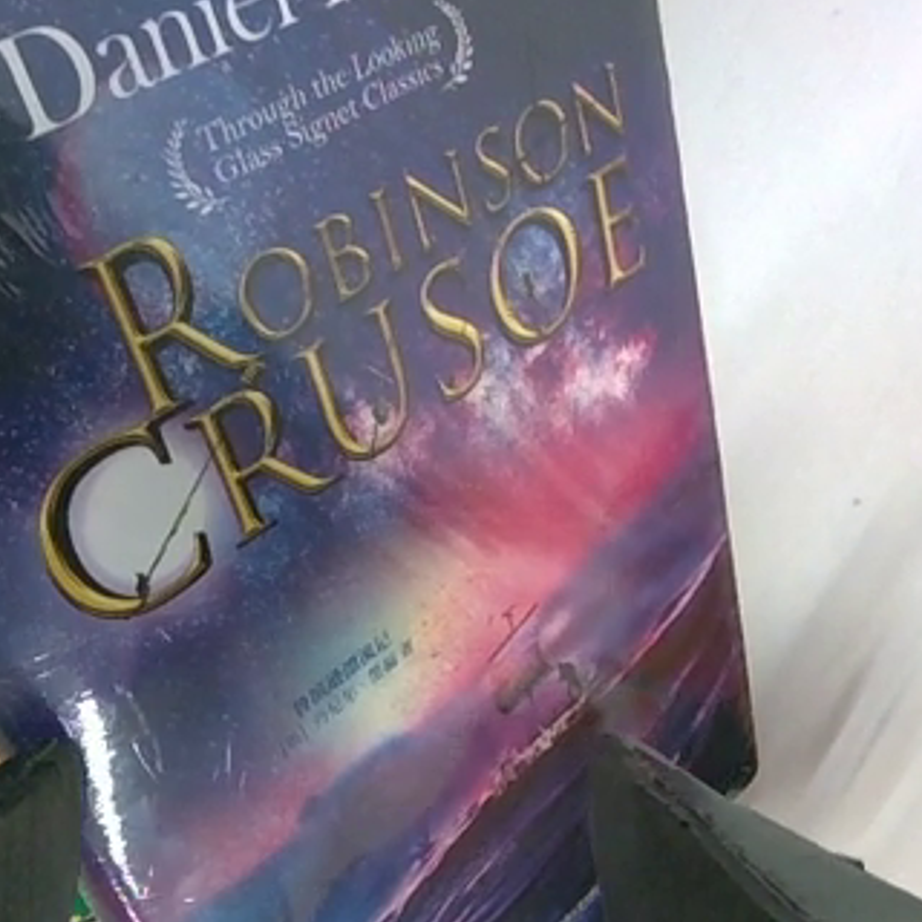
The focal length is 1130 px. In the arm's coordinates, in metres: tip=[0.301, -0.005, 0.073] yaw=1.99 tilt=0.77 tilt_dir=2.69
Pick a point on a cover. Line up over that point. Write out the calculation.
Cover: pixel (211, 292)
Going straight down, the gripper lands at: (240, 703)
Gap right in the image ≈ 0.000 m
Gap up in the image ≈ 0.059 m
Image right, in the arm's axes = (cos(yaw), sin(yaw)) = (cos(1.99), sin(1.99)) = (-0.407, 0.913)
Image up, in the arm's axes = (-sin(yaw), cos(yaw)) = (-0.913, -0.407)
Move = gap right × image right + gap up × image up = 0.000 × (-0.407, 0.913) + 0.059 × (-0.913, -0.407) = (-0.054, -0.024) m
Target = tip + move = (0.301, -0.005) + (-0.054, -0.024) = (0.247, -0.029) m
Distance to move = √((-0.054)² + (-0.024)²) = 0.059 m
Already lined up (within 0.02 m)? 0.059 ≥ 0.02, so no
